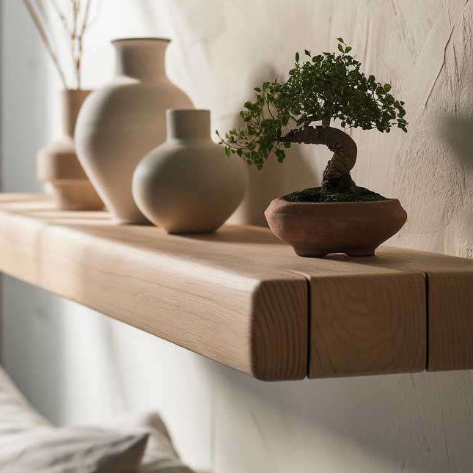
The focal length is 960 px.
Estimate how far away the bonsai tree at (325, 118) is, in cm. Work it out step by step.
Edge pixels: (342, 39), (256, 168)
True size ≈ 14.4 cm
Size in the image = √((342 - 256)² + (168 - 39)²) = 155 px
Depth = focal length · true size / size in the image = 960 · 14.4 / 155 = 89.2 cm
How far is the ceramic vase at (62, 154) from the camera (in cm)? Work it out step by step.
Edge pixels: (63, 89), (76, 211)
True size ≈ 20.1 cm
Size in the image = √((76 - 63)² + (211 - 89)²) = 123 px
Depth = focal length · true size / size in the image = 960 · 20.1 / 123 = 156.9 cm
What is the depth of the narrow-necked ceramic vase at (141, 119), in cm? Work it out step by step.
Edge pixels: (169, 40), (106, 207)
True size ≈ 24.5 cm
Size in the image = √((169 - 106)² + (207 - 40)²) = 178 px
Depth = focal length · true size / size in the image = 960 · 24.5 / 178 = 132.1 cm
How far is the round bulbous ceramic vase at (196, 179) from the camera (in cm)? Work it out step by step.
Edge pixels: (189, 109), (189, 234)
True size ≈ 14.7 cm
Size in the image = 234 - 109 = 125 px
Depth = focal length · true size / size in the image = 960 · 14.7 / 125 = 112.9 cm
